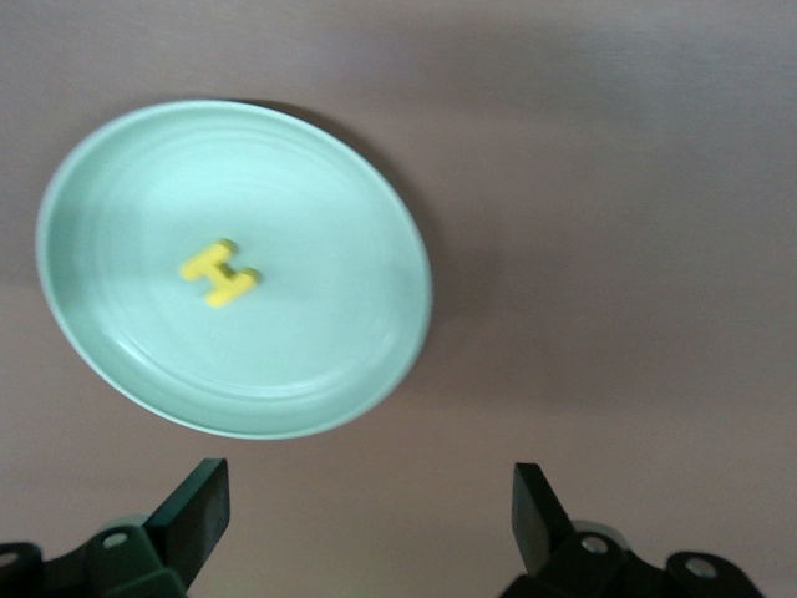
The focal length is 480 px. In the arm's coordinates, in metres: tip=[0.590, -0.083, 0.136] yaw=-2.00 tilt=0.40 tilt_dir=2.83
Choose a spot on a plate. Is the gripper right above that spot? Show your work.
Plate: at (181, 181)
Going straight down, the gripper lands at: (372, 305)
Gap right in the picture ≈ -0.095 m
Gap up in the picture ≈ 0.074 m
Picture right, in the arm's axes = (cos(yaw), sin(yaw)) = (cos(-2.00), sin(-2.00)) = (-0.416, -0.909)
Picture up, in the arm's axes = (-sin(yaw), cos(yaw)) = (0.909, -0.416)
Move = gap right · picture right + gap up · picture up = -0.095 · (-0.416, -0.909) + 0.074 · (0.909, -0.416) = (0.107, 0.056) m
Target = tip + move = (0.590, -0.083) + (0.107, 0.056) = (0.697, -0.027) m
Length of the move = √(0.107² + 0.056²) = 0.121 m
Lined up (within 0.02 m)? 0.121 ≥ 0.02, so no
